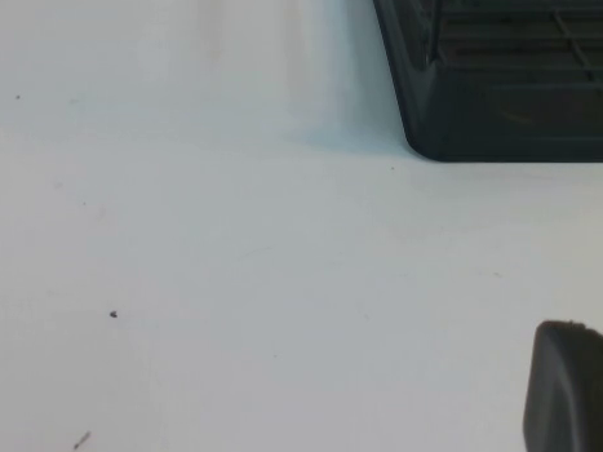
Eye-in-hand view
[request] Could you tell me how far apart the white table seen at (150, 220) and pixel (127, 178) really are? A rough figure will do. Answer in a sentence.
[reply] The estimated distance from pixel (127, 178) to the white table seen at (150, 220) is 33mm.
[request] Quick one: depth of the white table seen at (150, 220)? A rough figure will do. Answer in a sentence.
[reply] The distance from the camera to the white table seen at (150, 220) comes out to 342mm.
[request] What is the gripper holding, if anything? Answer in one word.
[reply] Nothing
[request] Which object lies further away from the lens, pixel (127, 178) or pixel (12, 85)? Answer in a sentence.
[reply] Of pixel (127, 178) and pixel (12, 85), the one sitting further away is pixel (12, 85).
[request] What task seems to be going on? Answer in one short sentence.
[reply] The task isn't clear, but an empty gripper is over a surface near a dark container.
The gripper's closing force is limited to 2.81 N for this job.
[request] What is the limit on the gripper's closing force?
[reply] The closing force is limited to 2.81 N.
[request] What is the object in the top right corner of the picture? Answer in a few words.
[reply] A dark slatted basket or crate
